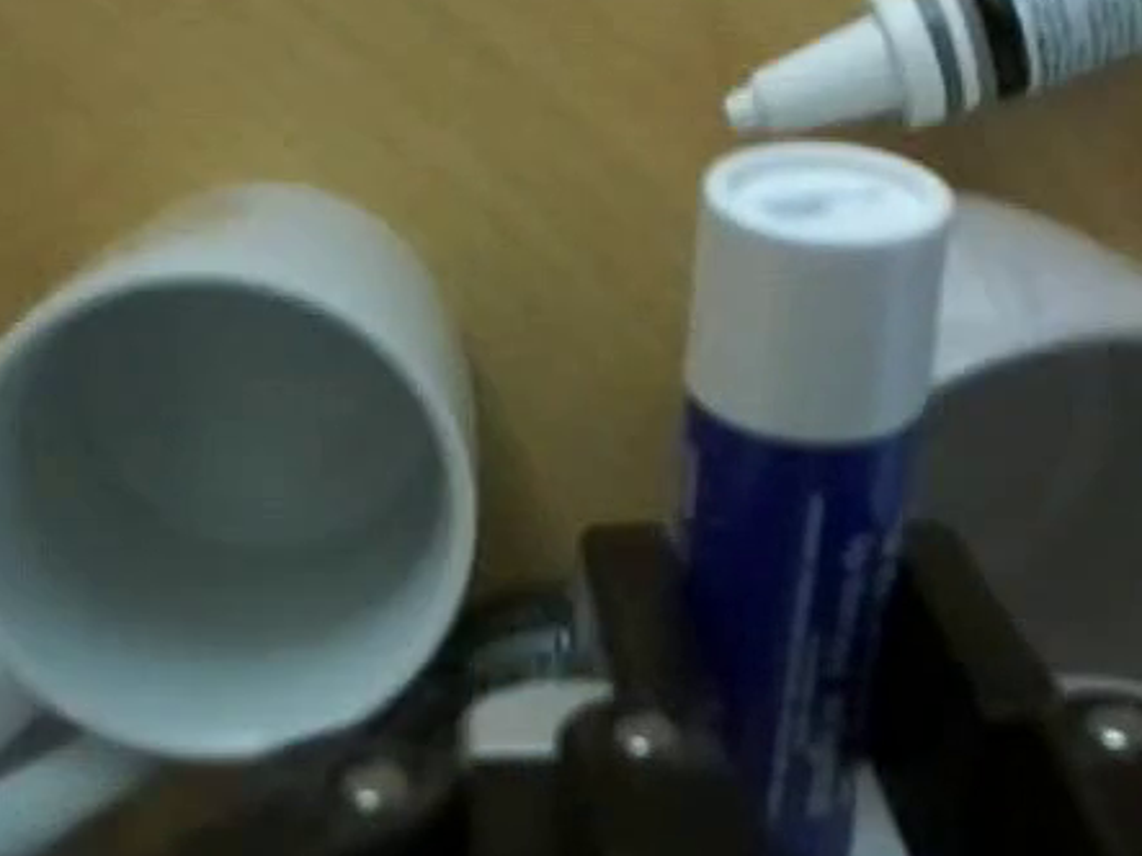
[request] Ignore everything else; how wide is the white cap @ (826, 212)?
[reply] around 0.018 m
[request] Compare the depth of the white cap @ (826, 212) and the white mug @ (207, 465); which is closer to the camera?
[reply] the white cap
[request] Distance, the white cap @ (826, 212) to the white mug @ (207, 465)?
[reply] around 0.220 m
